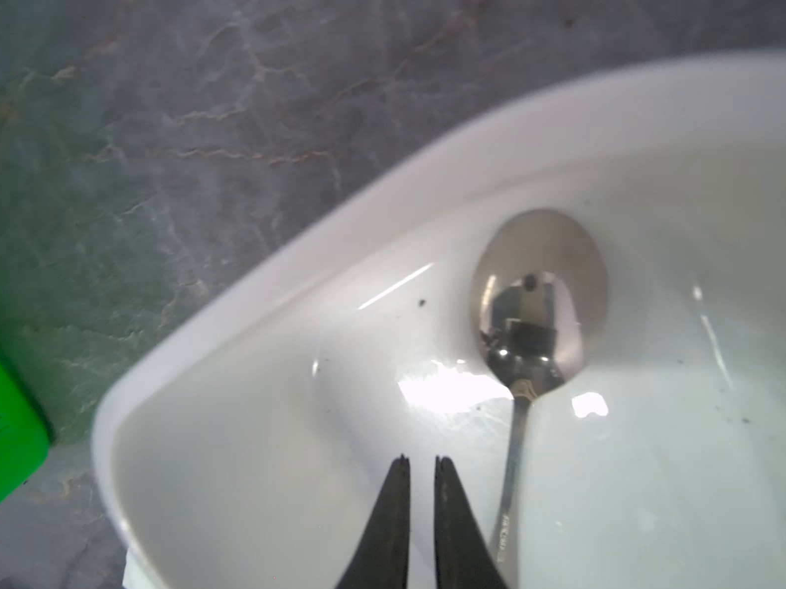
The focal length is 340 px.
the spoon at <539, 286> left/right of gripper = right
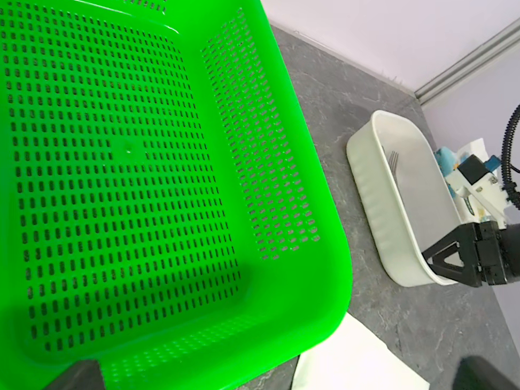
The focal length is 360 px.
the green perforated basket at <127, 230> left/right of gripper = left
